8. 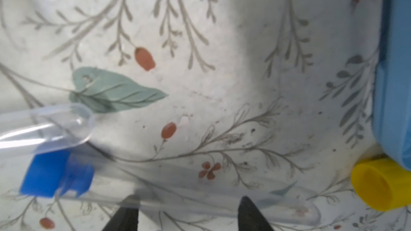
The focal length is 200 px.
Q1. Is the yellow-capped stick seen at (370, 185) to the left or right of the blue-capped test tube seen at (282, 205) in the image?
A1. Right.

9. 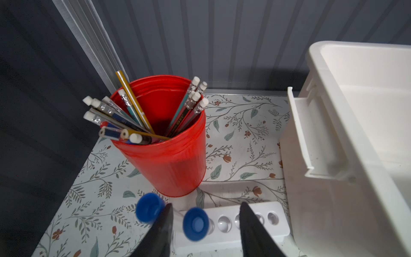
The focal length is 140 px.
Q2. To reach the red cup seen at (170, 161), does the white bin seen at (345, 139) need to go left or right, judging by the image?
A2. Left.

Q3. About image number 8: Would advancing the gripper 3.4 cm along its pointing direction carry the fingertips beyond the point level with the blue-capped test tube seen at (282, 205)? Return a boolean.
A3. True

